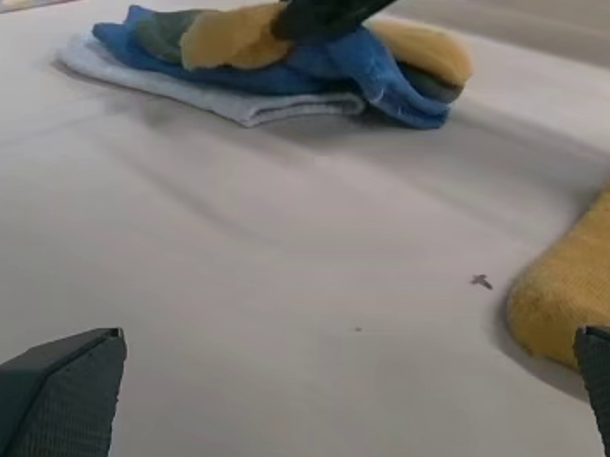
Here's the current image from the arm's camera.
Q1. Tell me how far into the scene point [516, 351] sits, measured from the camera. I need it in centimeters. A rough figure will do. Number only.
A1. 21

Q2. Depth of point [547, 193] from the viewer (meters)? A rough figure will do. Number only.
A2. 0.30

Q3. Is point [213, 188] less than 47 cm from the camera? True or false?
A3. True.

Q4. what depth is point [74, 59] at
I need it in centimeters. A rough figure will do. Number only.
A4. 43

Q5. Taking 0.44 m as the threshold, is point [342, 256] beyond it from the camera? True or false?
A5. False.

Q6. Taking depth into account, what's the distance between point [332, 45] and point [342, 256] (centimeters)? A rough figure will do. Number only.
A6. 12

